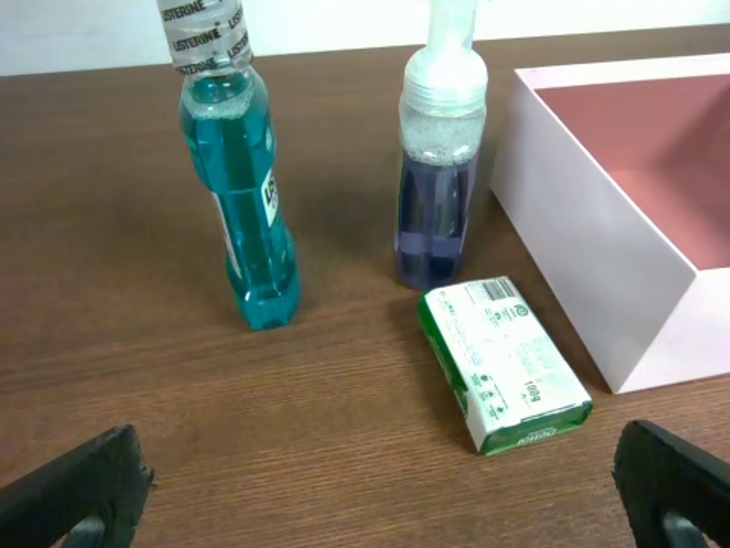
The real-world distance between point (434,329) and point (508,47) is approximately 46.1 cm.
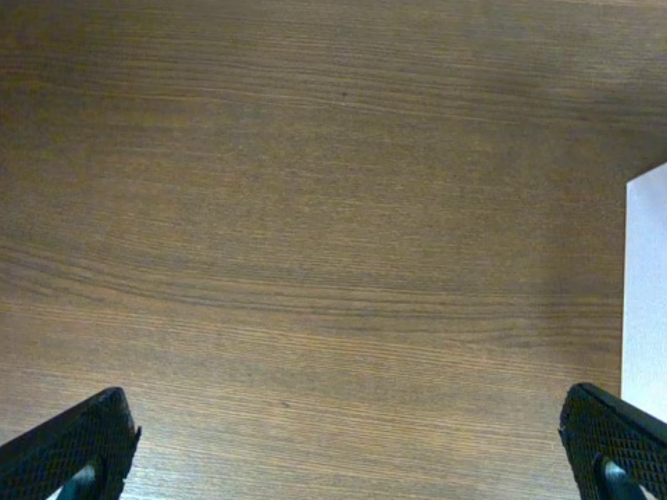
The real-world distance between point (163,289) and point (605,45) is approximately 39.9 cm.
